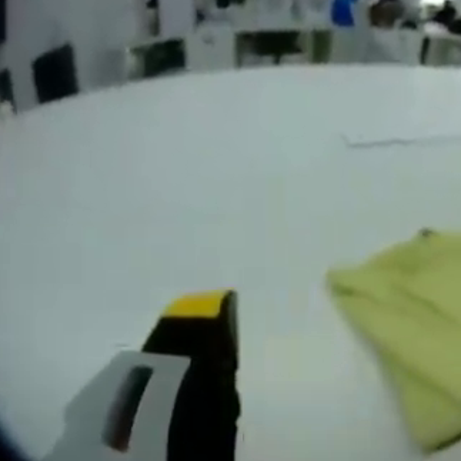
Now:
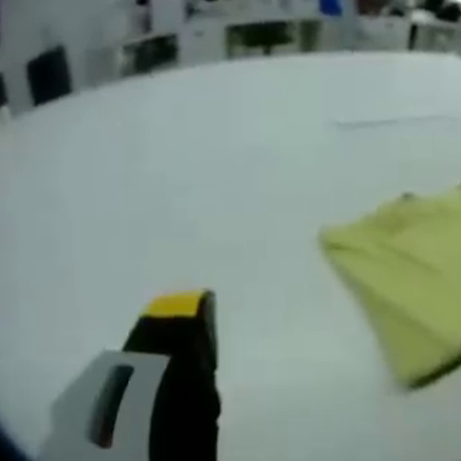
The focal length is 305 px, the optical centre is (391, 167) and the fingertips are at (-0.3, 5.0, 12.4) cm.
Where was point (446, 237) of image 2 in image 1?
out of view
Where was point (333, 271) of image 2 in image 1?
[342, 319]
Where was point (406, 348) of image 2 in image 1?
[422, 409]
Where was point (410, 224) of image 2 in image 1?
[429, 266]
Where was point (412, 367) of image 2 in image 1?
[431, 430]
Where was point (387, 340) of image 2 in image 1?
[402, 399]
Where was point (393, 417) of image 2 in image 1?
out of view
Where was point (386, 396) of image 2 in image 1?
[402, 457]
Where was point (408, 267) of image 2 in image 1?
[428, 317]
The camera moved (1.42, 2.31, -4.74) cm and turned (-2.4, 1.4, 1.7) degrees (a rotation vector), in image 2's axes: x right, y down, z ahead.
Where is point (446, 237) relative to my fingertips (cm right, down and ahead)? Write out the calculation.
Match in image 1: out of view, so can't triangulate
Depth by eye ≈ 37.7 cm
Right of the camera ≈ 6.9 cm
Down from the camera ≈ 9.0 cm
Offset = (right, down, depth) - fingertips = (6.9, 9.0, 37.7) - (-0.3, 5.0, 12.4) = (7.2, 4.0, 25.3) cm
Between the fingers? no
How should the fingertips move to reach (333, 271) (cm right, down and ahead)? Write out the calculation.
Match in image 1: (342, 319)
Lens distortion: too large to triangulate
Depth by eye ≈ 32.1 cm
Right of the camera ≈ -6.5 cm
Down from the camera ≈ 11.7 cm
Offset = (right, down, depth) - fingertips = (-6.5, 11.7, 32.1) - (-0.3, 5.0, 12.4) = (-6.2, 6.7, 19.7) cm
Between the fingers? no
